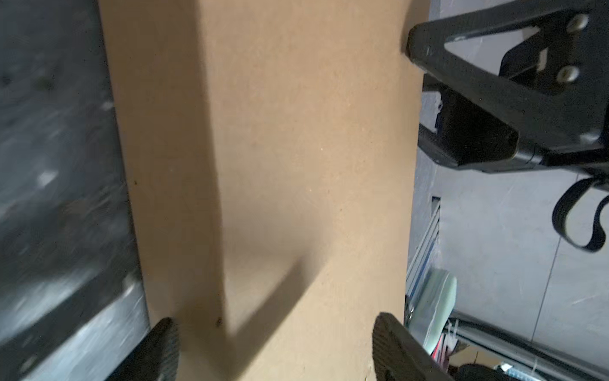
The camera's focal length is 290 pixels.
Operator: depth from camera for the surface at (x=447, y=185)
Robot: The camera is 22.5 in from the surface at (x=447, y=185).
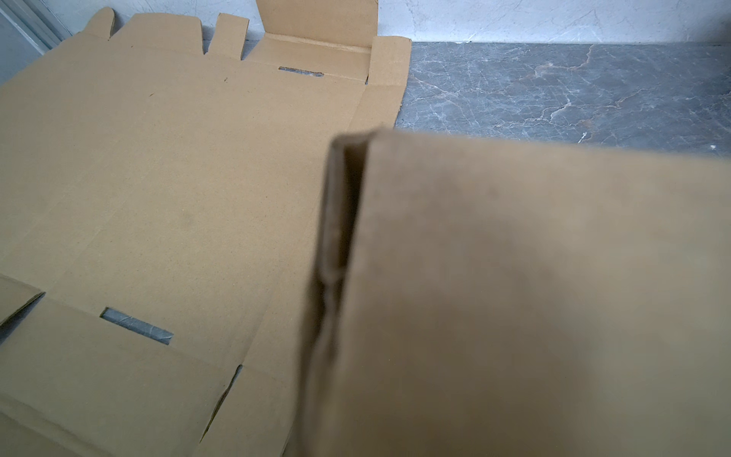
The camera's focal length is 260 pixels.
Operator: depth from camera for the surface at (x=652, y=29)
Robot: The camera is 13.1 in from the surface at (x=652, y=29).
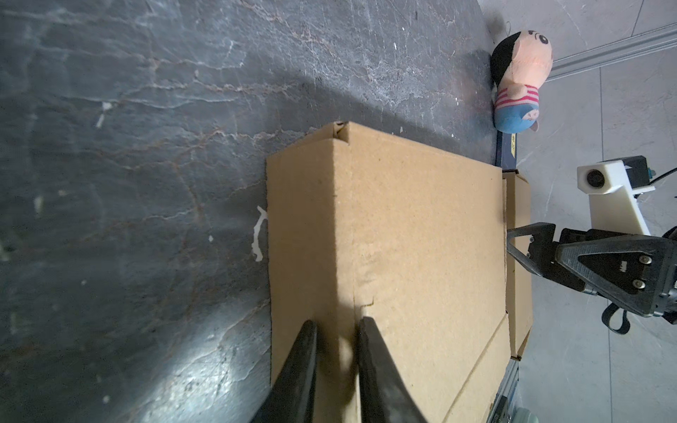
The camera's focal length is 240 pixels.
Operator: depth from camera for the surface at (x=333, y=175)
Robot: The camera is 3.3 in from the surface at (x=333, y=175).
